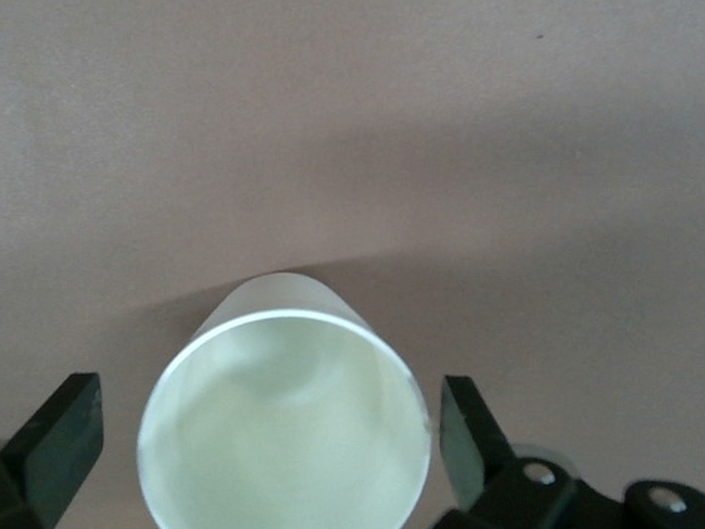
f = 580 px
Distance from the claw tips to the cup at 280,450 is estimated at 2 in.
